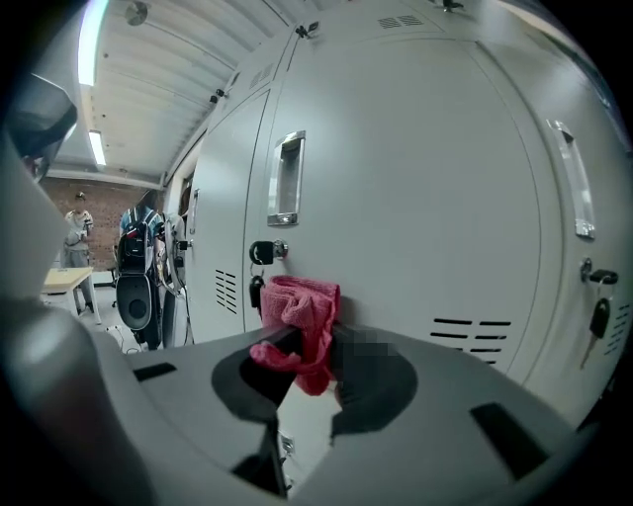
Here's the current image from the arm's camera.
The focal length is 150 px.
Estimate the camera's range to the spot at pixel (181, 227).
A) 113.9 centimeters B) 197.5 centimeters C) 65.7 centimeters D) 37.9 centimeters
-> C
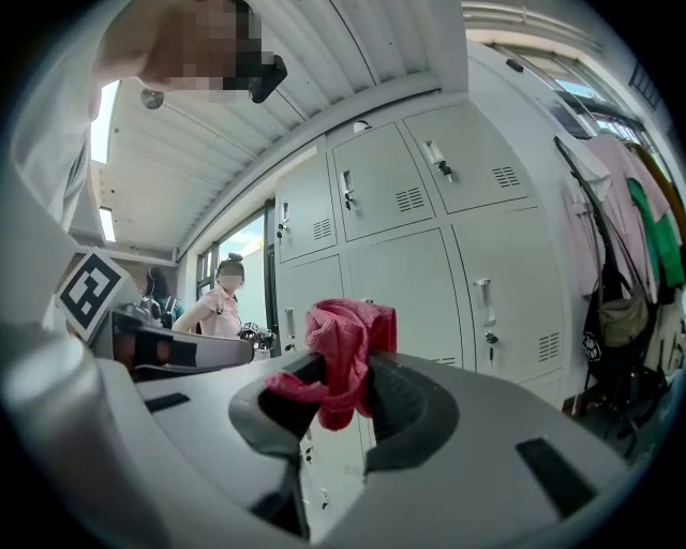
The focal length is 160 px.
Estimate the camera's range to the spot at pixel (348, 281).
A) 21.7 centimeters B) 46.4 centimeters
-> B
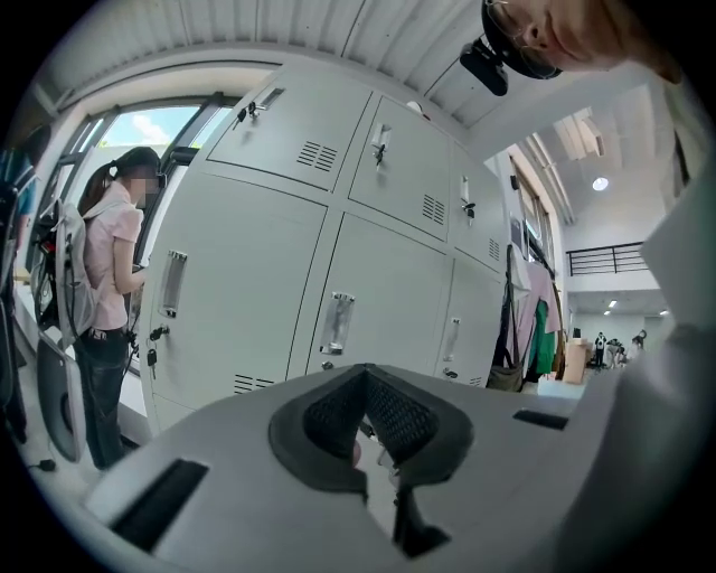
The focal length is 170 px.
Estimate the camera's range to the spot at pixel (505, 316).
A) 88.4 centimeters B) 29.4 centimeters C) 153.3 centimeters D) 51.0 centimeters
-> A
